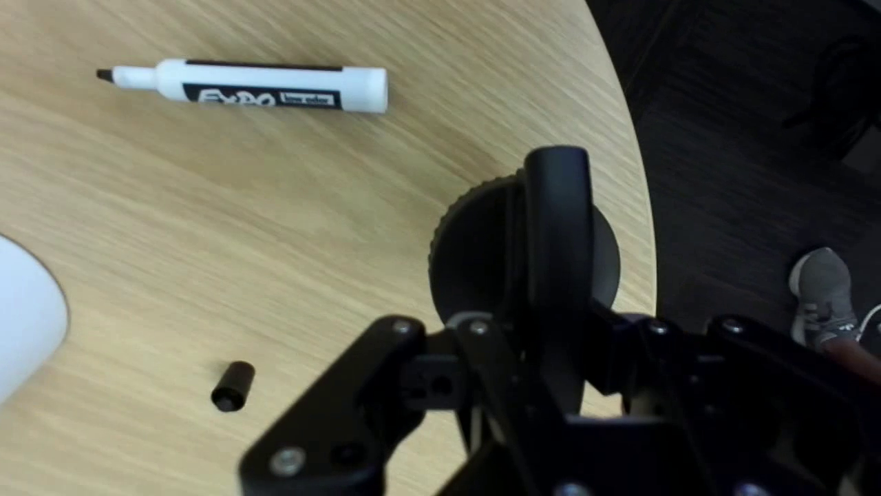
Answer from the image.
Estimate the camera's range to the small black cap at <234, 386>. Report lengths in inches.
10.8 in
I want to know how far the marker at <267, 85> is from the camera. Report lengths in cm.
20.6 cm
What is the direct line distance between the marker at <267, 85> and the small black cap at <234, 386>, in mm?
162 mm
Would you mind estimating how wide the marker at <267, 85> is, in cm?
1.6 cm
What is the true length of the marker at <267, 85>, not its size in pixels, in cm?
12.2 cm
